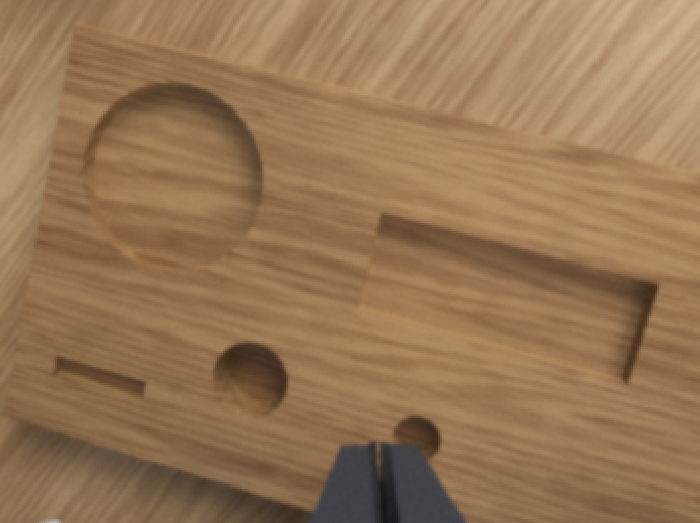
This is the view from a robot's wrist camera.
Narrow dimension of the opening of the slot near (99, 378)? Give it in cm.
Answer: About 0.6 centimetres
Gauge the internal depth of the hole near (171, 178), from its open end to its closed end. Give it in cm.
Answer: About 0.6 centimetres
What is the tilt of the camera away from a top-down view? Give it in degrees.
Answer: About 11°
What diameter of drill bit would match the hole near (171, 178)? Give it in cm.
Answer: About 5.2 centimetres
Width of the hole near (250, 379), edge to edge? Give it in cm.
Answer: About 2.2 centimetres
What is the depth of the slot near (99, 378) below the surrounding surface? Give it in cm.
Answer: About 0.4 centimetres
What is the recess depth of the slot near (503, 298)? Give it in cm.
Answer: About 0.6 centimetres
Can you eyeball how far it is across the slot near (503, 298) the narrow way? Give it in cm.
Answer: About 2.7 centimetres
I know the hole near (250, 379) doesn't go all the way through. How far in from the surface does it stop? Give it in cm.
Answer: About 1.3 centimetres
